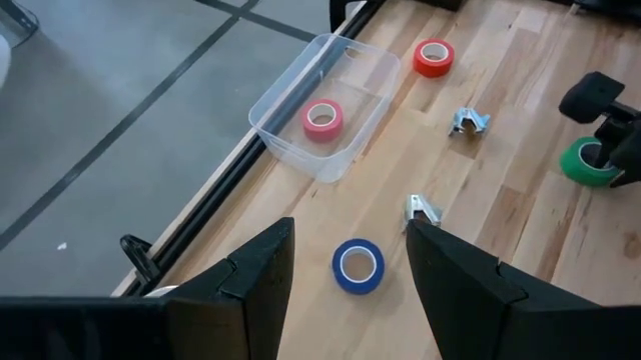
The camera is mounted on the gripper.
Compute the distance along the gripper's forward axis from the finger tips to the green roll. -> 28.6cm
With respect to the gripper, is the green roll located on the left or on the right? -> Right
